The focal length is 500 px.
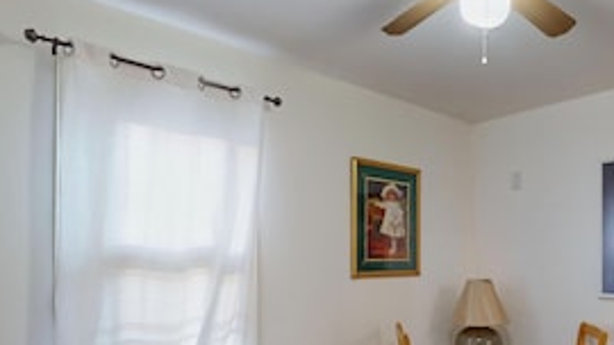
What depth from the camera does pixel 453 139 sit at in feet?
12.9

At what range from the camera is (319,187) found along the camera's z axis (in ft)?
10.7

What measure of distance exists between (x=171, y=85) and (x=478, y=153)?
239 cm

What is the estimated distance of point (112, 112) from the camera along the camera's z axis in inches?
101

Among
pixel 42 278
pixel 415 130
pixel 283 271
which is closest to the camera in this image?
pixel 42 278

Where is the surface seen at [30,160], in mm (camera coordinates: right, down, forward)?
(-1091, -11, 2447)

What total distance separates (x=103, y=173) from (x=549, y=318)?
2.86 meters

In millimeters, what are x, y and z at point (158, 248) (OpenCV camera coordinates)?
(-660, 393, 2580)

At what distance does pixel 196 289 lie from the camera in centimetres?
264

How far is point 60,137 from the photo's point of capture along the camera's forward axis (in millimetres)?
2435

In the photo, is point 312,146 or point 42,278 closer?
point 42,278

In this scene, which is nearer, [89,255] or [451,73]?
[89,255]

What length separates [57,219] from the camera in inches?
94.0

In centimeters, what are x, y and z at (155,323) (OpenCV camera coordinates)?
(-68, 74, 251)

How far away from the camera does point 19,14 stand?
2.52 m

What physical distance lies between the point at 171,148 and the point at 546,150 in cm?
247

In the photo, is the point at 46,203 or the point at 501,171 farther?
the point at 501,171

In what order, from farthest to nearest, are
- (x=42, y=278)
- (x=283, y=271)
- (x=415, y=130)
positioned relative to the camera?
(x=415, y=130), (x=283, y=271), (x=42, y=278)

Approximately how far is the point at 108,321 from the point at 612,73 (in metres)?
3.02

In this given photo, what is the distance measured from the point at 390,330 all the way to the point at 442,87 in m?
1.69

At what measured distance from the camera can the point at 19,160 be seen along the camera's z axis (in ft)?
7.97

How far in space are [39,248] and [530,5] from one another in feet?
7.28

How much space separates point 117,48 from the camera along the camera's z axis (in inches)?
106
